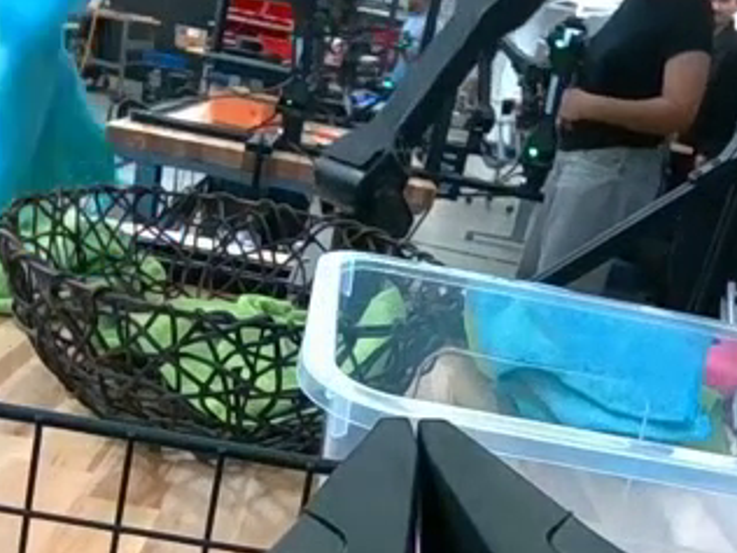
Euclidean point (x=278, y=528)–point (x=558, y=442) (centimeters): 22
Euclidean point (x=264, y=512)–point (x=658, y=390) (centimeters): 23
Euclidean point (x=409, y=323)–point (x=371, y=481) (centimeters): 33
